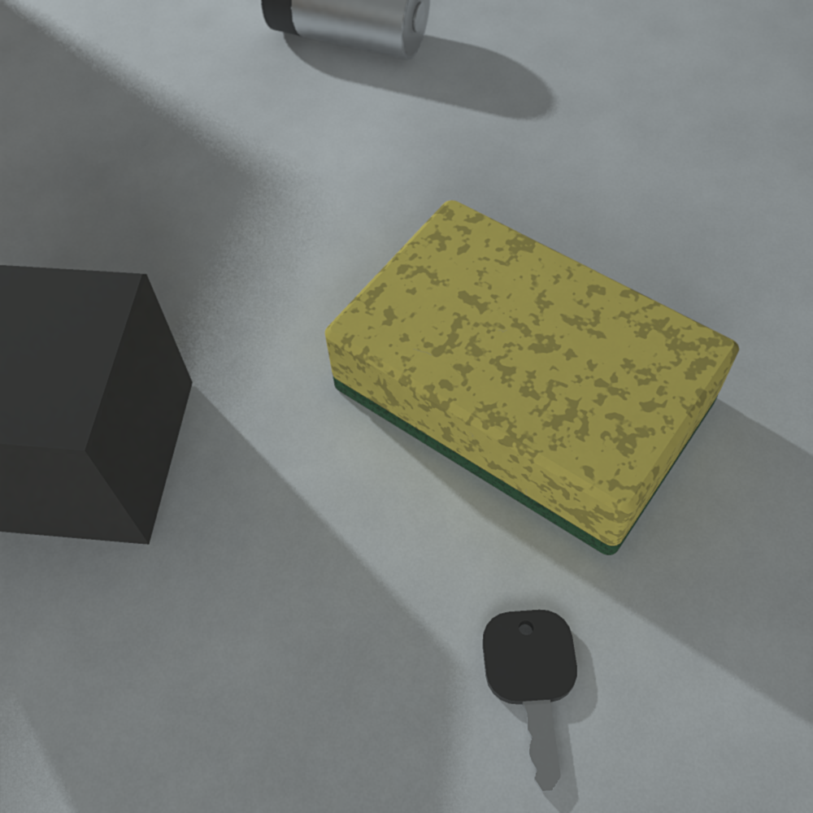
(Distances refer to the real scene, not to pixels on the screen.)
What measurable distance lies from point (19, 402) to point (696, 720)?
0.626 ft

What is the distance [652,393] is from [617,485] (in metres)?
0.031

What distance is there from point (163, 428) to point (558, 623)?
0.127 metres

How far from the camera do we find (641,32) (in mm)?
385

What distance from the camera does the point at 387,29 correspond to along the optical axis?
0.360 metres

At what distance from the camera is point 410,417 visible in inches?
10.91

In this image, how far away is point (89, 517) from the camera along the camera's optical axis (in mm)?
258

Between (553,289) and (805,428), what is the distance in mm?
89

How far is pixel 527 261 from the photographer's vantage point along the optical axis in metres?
0.283

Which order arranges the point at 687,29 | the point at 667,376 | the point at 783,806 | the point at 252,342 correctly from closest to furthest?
the point at 783,806 < the point at 667,376 < the point at 252,342 < the point at 687,29

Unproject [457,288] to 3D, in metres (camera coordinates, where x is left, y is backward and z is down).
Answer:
(-0.015, -0.278, -0.036)

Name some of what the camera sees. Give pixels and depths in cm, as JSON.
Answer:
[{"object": "sponge", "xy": [530, 371], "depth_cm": 26.2}]

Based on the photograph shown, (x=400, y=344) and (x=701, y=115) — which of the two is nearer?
(x=400, y=344)

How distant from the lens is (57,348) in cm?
24.0

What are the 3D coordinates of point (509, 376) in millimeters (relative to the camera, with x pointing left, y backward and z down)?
(-29, -261, -9)

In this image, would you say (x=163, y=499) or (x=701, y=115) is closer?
(x=163, y=499)

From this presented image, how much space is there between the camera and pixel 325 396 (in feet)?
0.973

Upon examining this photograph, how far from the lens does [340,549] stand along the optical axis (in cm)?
26.9
